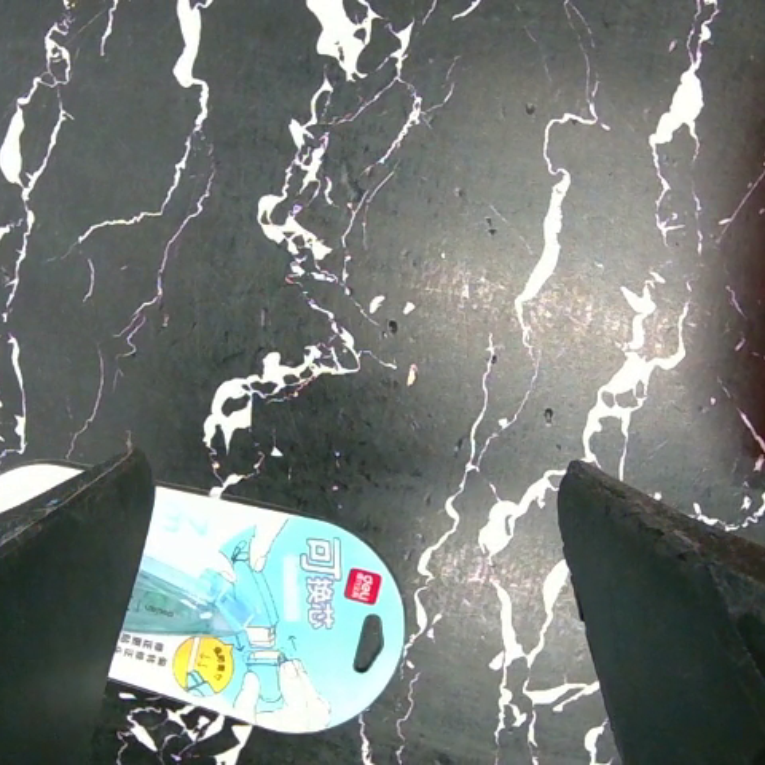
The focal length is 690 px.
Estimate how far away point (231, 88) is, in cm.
24.8
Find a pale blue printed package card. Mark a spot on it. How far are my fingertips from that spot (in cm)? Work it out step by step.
Where the fingertips would meet: at (349, 471), depth ≈ 14.9 cm
Pale blue printed package card: at (262, 585), depth ≈ 25.1 cm
Ahead = object depth - fingertip depth = 25.1 - 14.9 = 10.2 cm
Right of the fingertips ≈ -3.3 cm
Down from the fingertips ≈ 5.4 cm
Total distance = √(ahead² + right² + down²) = √(10.2² + (-3.3)² + 5.4²) = 12.0 cm
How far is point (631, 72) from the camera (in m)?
0.24
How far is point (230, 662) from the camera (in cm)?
25.2
